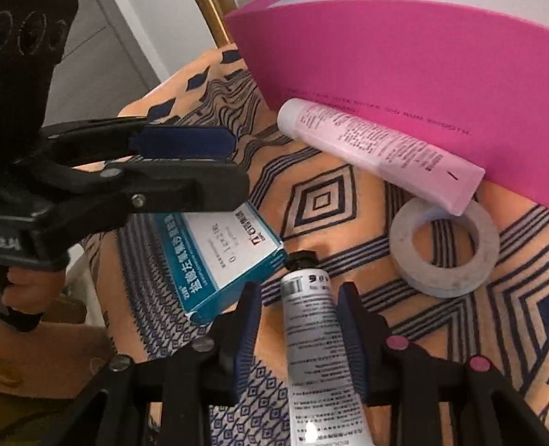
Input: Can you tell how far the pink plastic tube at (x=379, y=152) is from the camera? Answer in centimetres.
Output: The pink plastic tube at (x=379, y=152) has a depth from the camera of 14.9 cm.
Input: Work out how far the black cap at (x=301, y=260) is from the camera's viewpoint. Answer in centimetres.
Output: Relative to the camera, the black cap at (x=301, y=260) sits at a depth of 13.9 cm.
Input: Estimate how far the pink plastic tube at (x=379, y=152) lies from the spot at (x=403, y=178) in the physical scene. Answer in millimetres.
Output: A string stretched from the spot at (x=403, y=178) to the pink plastic tube at (x=379, y=152) would measure 22 mm.
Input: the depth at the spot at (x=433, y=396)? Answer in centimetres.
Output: The spot at (x=433, y=396) is at a depth of 5.2 cm.
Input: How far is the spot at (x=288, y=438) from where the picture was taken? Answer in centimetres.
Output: The estimated depth of the spot at (x=288, y=438) from the camera is 10.1 cm.
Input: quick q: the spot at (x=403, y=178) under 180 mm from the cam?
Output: Yes.
